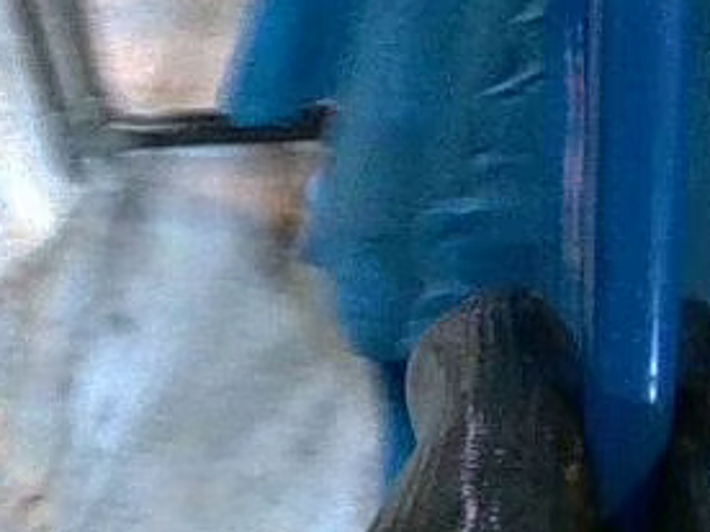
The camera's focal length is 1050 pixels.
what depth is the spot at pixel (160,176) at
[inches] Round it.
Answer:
35 inches
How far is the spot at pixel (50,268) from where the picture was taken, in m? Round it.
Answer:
0.85 meters
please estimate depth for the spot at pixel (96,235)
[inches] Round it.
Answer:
34 inches
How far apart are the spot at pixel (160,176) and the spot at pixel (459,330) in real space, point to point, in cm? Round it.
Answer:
82 centimeters
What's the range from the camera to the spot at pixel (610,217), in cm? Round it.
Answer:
7 centimeters
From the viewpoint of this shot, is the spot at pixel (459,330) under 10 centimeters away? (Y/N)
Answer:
Y
